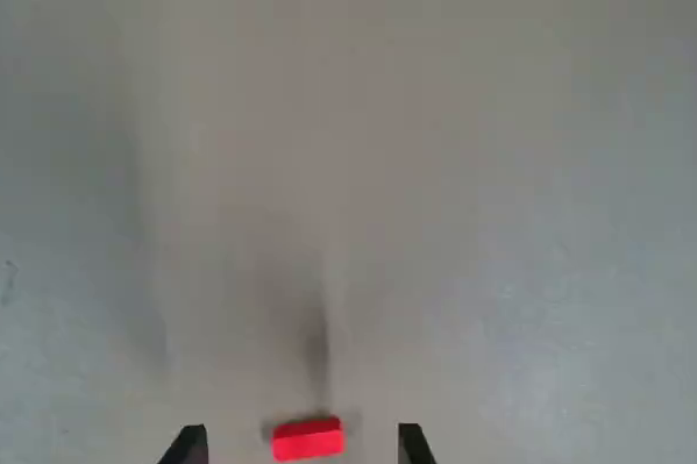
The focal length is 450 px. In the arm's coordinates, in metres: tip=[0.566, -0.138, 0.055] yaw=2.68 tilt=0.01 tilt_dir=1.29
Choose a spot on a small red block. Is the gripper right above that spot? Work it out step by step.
Small red block: at (318, 436)
Going straight down, the gripper lands at: (312, 389)
Offset right in the picture: about 0.003 m
Offset up in the picture: about -0.020 m
Picture right, in the arm's axes = (cos(yaw), sin(yaw)) = (cos(2.68), sin(2.68)) = (-0.895, 0.445)
Picture up, in the arm's axes = (-sin(yaw), cos(yaw)) = (-0.445, -0.895)
Move = offset right * picture right + offset up * picture up = 0.003 * (-0.895, 0.445) + (-0.020) * (-0.445, -0.895) = (0.006, 0.019) m
Target = tip + move = (0.566, -0.138) + (0.006, 0.019) = (0.572, -0.119) m
Length of the move = sqrt(0.006^2 + 0.019^2) = 0.01992 m
Lined up (within 0.02 m)? 0.01992 < 0.02, so yes
